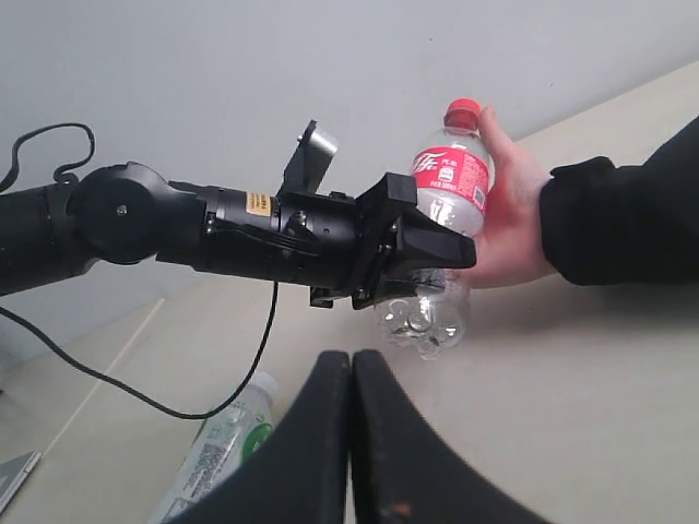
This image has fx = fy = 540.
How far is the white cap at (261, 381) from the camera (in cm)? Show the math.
Real span ~ 2.8 cm
Endpoints: (254, 374), (275, 393)
Span in the image = sqrt((275 - 254)**2 + (393 - 374)**2) = 28 px
Distance = focal length * real span / span in the image = 540 * 2.8 / 28 = 54.0 cm
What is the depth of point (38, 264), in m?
0.304
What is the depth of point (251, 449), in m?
0.487
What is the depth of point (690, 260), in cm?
30.4
